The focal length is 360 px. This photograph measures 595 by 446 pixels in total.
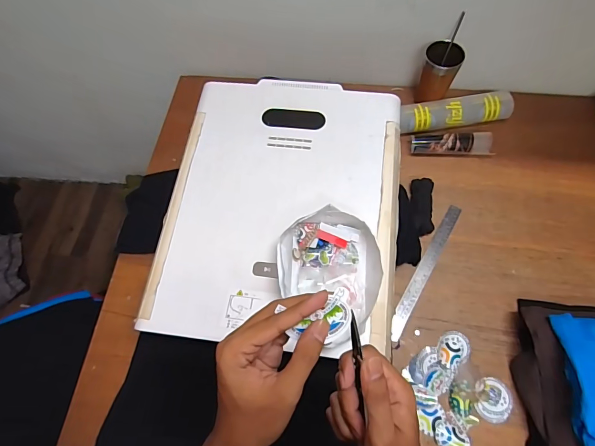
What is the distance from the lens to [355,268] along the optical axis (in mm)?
575

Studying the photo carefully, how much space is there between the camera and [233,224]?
621 mm

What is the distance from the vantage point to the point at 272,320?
29.1 cm

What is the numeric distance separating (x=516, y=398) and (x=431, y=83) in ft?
2.174

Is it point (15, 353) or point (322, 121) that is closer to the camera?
point (322, 121)

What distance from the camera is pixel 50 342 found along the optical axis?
984mm

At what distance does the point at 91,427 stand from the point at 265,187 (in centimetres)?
55.0

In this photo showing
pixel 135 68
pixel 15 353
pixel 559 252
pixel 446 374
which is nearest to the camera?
pixel 446 374

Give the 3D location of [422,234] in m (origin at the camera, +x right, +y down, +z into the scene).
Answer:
(0.260, 0.024, 0.746)

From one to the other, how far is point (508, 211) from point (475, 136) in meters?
0.184

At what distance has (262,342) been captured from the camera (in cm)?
28.8

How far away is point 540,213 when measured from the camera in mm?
781

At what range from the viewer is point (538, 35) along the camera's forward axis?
2.532 feet

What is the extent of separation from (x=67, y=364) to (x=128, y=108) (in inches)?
47.70

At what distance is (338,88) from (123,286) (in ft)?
1.990

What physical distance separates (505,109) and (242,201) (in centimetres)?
65.5

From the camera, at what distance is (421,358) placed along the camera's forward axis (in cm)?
68.2

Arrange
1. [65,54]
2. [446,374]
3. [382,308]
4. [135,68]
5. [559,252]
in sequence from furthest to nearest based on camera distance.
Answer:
[135,68] > [65,54] > [559,252] > [446,374] > [382,308]

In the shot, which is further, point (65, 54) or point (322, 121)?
point (65, 54)

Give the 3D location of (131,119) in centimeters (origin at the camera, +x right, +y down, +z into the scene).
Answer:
(-81.3, -50.9, 175.8)

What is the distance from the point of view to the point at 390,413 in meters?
0.297

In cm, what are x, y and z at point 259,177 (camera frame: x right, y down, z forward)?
(-6.9, -8.3, 65.1)
